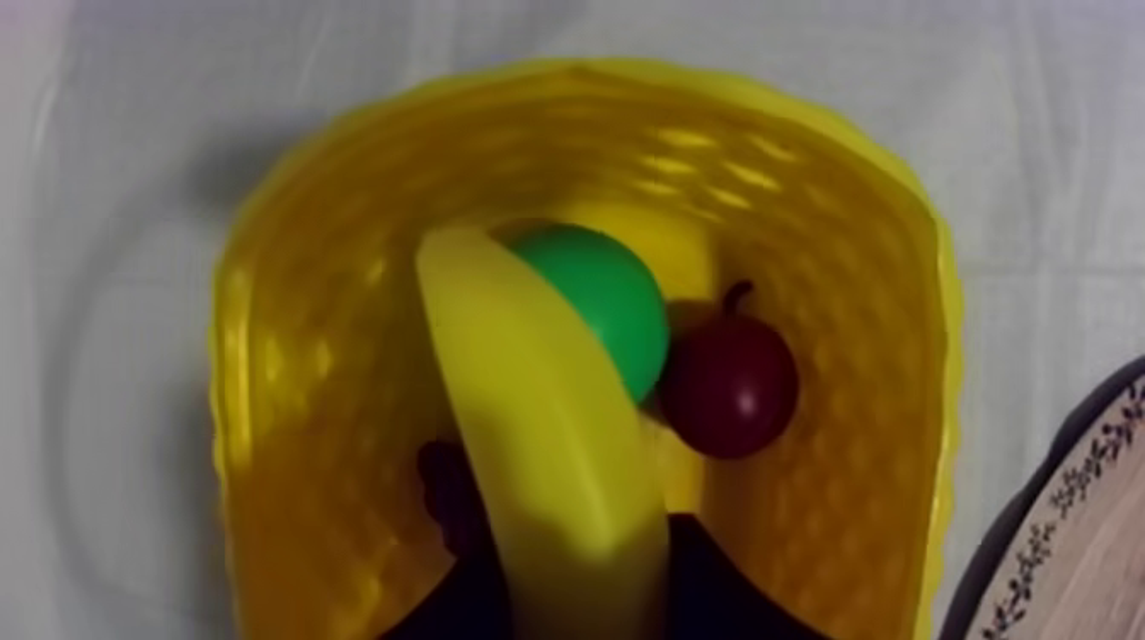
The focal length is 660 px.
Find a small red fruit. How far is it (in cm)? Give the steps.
Pixel: (730, 383)
Edge pixels: (676, 431), (781, 339)
Apparent size = √((781 - 676)² + (431 - 339)²) = 140 px
True size ≈ 4.8 cm
Depth = focal length · true size / apparent size = 660 · 4.8 / 140 = 22.6 cm
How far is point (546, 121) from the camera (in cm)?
17.1
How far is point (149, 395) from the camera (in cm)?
26.8
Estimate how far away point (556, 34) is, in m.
0.260
